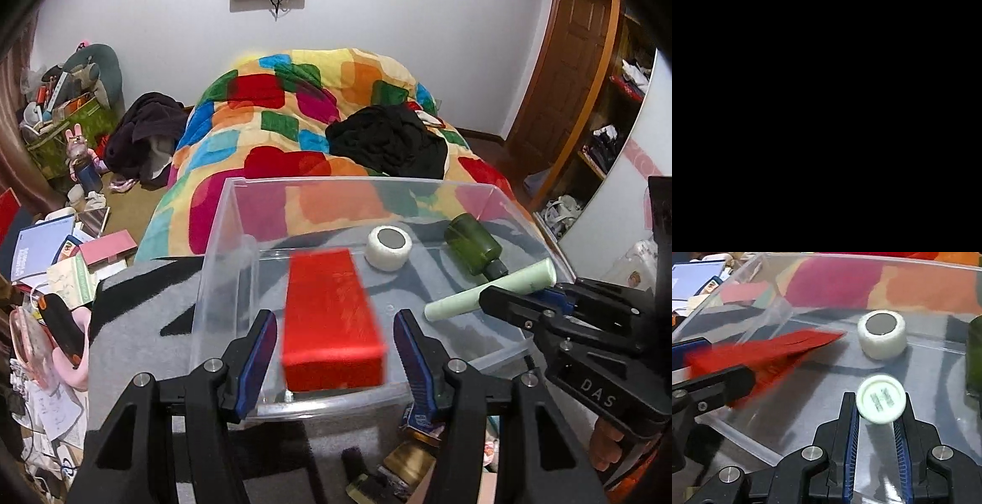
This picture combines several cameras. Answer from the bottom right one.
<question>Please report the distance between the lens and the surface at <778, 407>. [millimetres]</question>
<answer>218 mm</answer>
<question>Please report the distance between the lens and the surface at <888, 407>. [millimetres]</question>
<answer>98 mm</answer>
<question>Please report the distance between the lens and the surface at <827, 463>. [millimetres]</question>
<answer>81 mm</answer>
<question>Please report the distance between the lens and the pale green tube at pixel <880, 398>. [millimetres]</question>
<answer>102 mm</answer>
